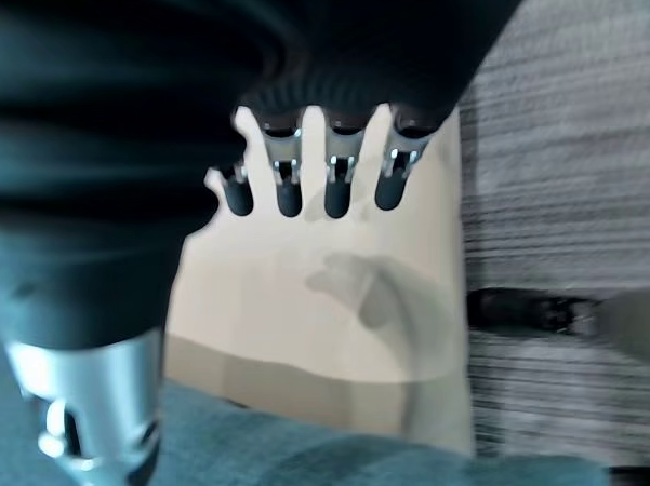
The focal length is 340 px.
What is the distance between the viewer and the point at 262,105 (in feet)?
0.26

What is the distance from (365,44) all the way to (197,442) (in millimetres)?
169

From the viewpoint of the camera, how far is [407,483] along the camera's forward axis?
0.13 meters

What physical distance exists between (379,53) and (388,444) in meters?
0.14

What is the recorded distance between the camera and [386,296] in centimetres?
25.6

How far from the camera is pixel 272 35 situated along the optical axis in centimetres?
5.6

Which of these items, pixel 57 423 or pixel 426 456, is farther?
pixel 426 456

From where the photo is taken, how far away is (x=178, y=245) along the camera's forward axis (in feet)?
0.22

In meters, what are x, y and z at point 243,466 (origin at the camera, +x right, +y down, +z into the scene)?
(-0.035, 0.095, 0.140)

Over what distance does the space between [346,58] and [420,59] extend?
0.049 feet

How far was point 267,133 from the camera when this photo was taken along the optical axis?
133 mm

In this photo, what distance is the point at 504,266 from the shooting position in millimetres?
612

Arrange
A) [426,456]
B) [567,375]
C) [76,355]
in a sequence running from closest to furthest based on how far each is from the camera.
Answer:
1. [76,355]
2. [426,456]
3. [567,375]

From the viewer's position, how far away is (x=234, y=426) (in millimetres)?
160

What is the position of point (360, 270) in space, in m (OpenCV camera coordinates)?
(0.028, 0.022, 0.266)

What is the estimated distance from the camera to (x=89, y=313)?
6.0 centimetres

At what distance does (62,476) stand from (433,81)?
0.23m

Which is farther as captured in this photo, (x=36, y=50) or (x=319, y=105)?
(x=319, y=105)

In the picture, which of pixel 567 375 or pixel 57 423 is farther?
pixel 567 375

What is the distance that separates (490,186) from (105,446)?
686 mm

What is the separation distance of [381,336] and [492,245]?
462 mm

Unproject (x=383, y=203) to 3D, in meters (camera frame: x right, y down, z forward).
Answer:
(0.027, -0.018, 0.162)

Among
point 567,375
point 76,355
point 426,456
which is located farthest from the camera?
point 567,375
